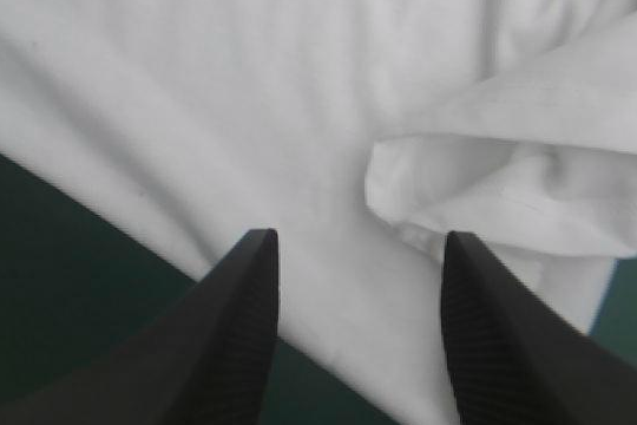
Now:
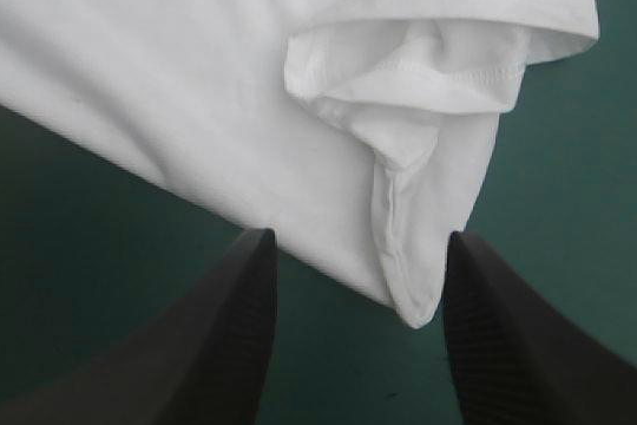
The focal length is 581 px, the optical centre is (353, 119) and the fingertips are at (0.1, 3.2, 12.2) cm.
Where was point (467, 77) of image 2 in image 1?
[586, 209]
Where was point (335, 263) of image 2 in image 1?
[409, 412]
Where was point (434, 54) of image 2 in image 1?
[547, 178]
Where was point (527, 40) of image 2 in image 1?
out of view
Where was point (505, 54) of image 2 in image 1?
out of view
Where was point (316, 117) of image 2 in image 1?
[399, 240]
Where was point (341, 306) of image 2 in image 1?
out of view
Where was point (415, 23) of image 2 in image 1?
[527, 142]
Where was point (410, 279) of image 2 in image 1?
out of view
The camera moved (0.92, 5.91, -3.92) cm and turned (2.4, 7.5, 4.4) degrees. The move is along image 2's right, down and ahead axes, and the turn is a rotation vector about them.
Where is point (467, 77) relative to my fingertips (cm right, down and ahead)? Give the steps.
Match in image 1: (586, 209)
Lens distortion: small
Corrected for the turn = (586, 209) rotated by (-2.4, -7.5, -4.4) degrees = (510, 215)
Disparity in y = 215 − 77 = 138 px
Pixels from centre = 215 − 119 = 96 px
Depth = (focal length × move down − pixels from centre × move ahead) ÷ disparity = (581 × 5.91 − 96 × (-3.92)) ÷ 138 = (3433.71 − (-376.32)) ÷ 138 = 3810.03 ÷ 138 = 27.6 cm
Right of the camera = (x − centre x) × depth ÷ focal length = (467 − 353) × 27.6 ÷ 581 = 5.4 cm
Down from the camera = (y − centre y) × depth ÷ focal length = (77 − 119) × 27.6 ÷ 581 = -2.0 cm
From the fingertips = (right, down, depth) − fingertips = (5.4, -2.0, 27.6) − (0.1, 3.2, 12.2) = (5.3, -5.2, 15.4) cm
If I closed now, would that point be between the fingertips? no
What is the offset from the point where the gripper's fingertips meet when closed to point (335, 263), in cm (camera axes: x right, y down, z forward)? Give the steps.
Match in image 1: (409, 412)
Lens distortion: small
Corrected for the turn = (409, 412) rotated by (-2.4, -7.5, -4.4) degrees = (357, 439)
Disparity in y = 439 − 263 = 176 px
Pixels from centre = 439 − 119 = 320 px
Depth = (focal length × move down − pixels from centre × move ahead) ÷ disparity = (581 × 5.91 − 320 × (-3.92)) ÷ 176 = (3433.71 − (-1254.4)) ÷ 176 = 4688.11 ÷ 176 = 26.6 cm
Right of the camera = (x − centre x) × depth ÷ focal length = (335 − 353) × 26.6 ÷ 581 = -0.8 cm
Down from the camera = (y − centre y) × depth ÷ focal length = (263 − 119) × 26.6 ÷ 581 = 6.6 cm
From the fingertips = (right, down, depth) − fingertips = (-0.8, 6.6, 26.6) − (0.1, 3.2, 12.2) = (-0.9, 3.4, 14.4) cm
If I closed now, would that point be between the fingertips? no
